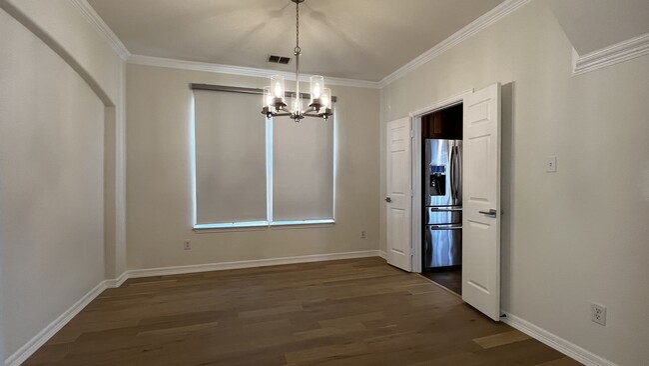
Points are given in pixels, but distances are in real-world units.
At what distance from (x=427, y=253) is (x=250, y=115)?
3.25 metres

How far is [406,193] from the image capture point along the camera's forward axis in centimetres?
401

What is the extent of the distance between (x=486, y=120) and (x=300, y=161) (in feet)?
8.52

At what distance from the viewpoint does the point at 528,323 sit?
7.98ft

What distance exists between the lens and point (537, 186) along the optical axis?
238cm

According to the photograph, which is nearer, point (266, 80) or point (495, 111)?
point (495, 111)

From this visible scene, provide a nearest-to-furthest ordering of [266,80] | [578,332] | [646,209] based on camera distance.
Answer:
1. [646,209]
2. [578,332]
3. [266,80]

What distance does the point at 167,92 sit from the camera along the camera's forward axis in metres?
3.87

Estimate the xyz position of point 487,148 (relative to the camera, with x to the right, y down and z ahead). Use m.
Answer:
(1.53, -0.32, 2.69)

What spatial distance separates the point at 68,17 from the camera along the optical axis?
96.8 inches

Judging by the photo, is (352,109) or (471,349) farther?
(352,109)

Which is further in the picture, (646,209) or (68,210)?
(68,210)

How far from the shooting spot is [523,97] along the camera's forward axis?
2.49 metres

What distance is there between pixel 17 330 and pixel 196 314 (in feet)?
3.98

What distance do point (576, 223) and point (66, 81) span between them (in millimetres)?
4419

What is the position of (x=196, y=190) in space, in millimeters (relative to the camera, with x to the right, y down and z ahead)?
(-1792, 105, 4008)

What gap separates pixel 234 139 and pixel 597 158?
12.7ft

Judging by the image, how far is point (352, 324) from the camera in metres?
2.58

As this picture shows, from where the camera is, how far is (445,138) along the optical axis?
4215 millimetres

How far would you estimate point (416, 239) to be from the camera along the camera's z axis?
4.00 m

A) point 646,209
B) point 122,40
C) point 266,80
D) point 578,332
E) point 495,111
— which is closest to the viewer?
point 646,209

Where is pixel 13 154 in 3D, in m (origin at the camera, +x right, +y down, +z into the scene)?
(-2.16, -0.20, 1.99)

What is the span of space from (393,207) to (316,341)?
246 centimetres
